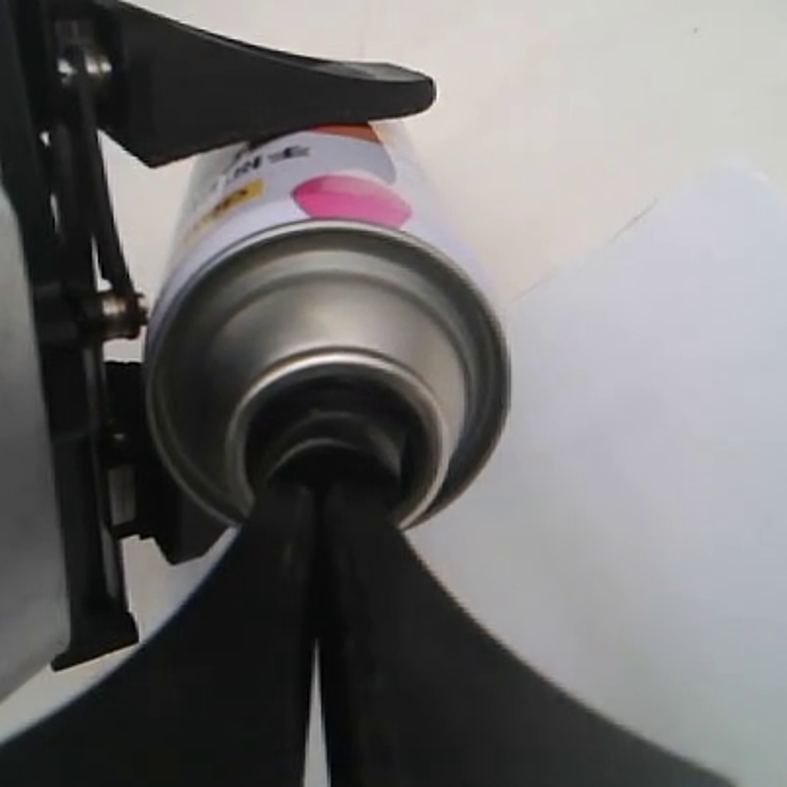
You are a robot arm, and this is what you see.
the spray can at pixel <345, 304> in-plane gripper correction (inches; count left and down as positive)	-0.2, -1.2
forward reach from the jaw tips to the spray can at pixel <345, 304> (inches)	1.0
